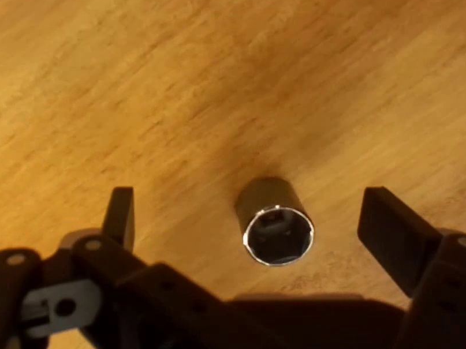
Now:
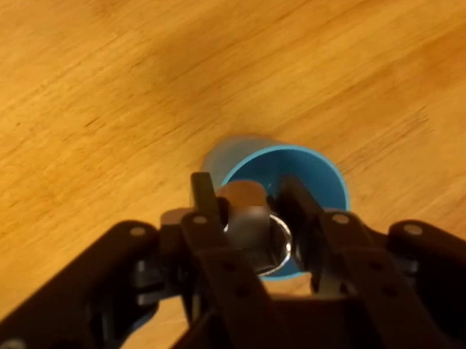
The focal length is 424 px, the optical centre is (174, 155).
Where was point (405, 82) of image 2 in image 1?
out of view
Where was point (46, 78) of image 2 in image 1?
out of view
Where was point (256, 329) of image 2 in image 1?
on the gripper
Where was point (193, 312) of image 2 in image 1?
on the gripper
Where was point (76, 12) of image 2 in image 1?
out of view
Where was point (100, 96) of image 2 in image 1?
out of view
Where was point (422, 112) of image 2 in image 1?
out of view
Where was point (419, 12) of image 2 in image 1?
out of view
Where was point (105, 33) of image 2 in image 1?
out of view
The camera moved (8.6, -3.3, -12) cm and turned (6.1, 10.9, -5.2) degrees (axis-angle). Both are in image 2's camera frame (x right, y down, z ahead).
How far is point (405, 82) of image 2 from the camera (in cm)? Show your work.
Same point in image 1: out of view, so can't triangulate
Estimated depth ≈ 30.8 cm
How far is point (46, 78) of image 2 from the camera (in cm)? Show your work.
Same point in image 1: out of view, so can't triangulate
Estimated depth ≈ 27.8 cm
